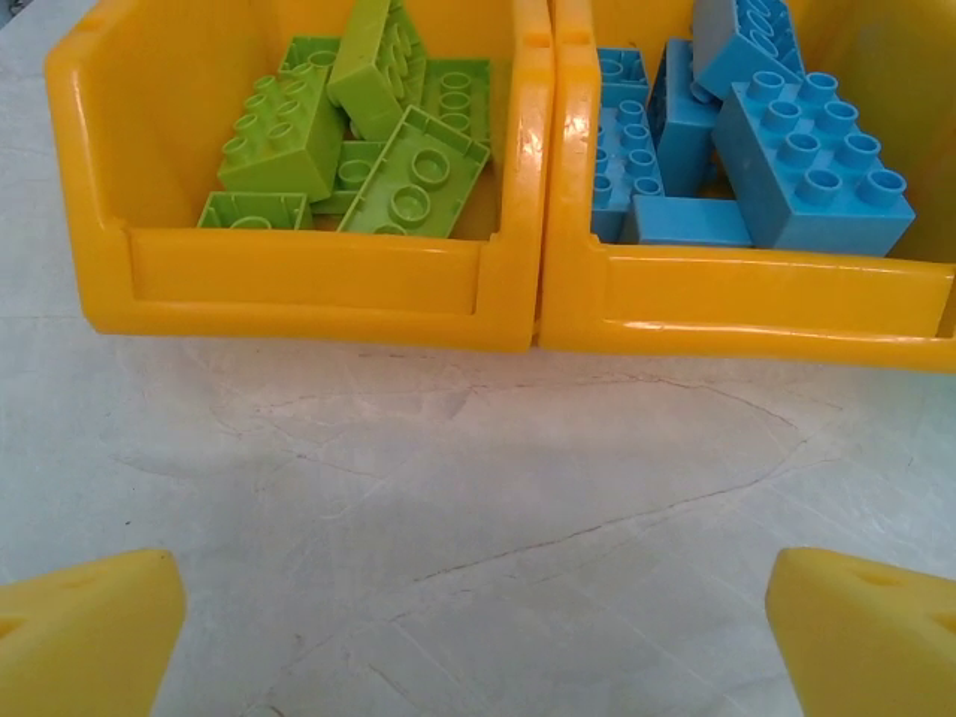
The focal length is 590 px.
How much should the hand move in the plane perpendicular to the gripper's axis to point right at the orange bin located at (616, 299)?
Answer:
right by 3.7 cm / up by 2.1 cm
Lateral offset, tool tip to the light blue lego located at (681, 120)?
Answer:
right by 7.3 cm
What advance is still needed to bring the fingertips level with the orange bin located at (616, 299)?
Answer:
roughly 7.3 cm
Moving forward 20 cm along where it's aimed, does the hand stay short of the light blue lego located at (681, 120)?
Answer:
no
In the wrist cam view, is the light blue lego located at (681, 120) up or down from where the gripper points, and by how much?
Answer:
up by 5.9 cm
